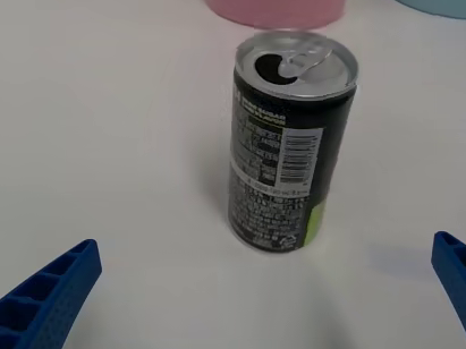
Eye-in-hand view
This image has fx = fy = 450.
- How wide is the can where the fingers would close on it? No need to be exact.
- About 0.05 meters across.
- What does the can measure lengthwise? No need to be exact.
- Estimated 0.11 meters.
